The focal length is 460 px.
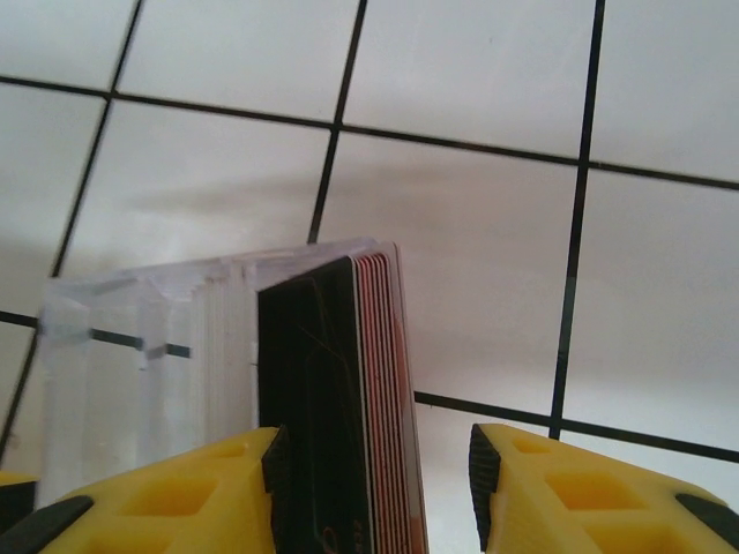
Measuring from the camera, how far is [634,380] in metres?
0.163

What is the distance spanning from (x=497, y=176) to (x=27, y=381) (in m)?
0.199

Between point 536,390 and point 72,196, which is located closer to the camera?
point 536,390

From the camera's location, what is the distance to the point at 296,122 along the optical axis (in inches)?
7.40

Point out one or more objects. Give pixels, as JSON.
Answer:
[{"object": "credit cards", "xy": [335, 369]}]

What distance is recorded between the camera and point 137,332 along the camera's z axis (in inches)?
6.90

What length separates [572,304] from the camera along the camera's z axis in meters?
0.169

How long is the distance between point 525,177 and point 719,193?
74mm

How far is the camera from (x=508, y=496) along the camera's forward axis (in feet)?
0.236

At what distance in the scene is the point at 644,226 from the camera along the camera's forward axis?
173mm

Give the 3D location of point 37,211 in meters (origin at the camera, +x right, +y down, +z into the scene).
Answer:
(-0.137, -0.029, 0.187)

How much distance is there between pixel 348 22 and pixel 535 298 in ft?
0.459

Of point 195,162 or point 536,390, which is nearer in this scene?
point 536,390

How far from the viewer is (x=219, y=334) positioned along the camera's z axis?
0.567 feet

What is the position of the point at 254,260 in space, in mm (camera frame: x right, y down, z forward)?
(-44, -8, 177)

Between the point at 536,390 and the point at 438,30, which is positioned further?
the point at 438,30

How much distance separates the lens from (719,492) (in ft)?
0.511

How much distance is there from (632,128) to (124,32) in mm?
220
